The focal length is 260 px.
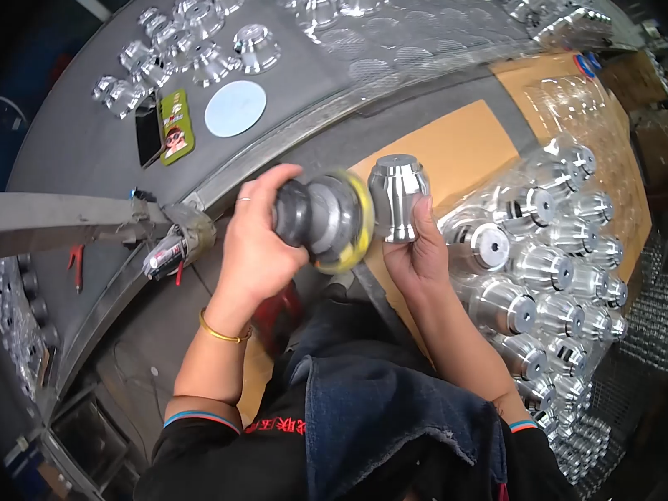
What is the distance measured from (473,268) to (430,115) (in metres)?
0.304

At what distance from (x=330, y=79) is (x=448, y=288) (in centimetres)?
39.4

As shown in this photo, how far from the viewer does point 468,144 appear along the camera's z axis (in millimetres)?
413

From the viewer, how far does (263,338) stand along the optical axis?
66.3cm

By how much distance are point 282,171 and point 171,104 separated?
0.398 m

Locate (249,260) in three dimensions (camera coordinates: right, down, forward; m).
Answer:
(-0.071, 0.008, 0.209)

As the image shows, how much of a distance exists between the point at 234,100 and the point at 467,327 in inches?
19.97

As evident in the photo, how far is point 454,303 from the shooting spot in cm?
26.2

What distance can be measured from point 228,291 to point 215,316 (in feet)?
0.105

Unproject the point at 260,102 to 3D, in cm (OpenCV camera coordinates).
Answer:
(-13.1, -26.0, 38.7)

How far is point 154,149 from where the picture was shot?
0.371 m

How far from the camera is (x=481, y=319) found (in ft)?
1.095

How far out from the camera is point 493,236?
26.8 centimetres

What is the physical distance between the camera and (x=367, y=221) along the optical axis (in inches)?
10.06

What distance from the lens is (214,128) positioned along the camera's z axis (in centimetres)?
39.2

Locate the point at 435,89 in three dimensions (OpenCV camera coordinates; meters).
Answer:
(0.193, -0.320, 0.407)

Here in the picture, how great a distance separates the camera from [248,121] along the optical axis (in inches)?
15.29
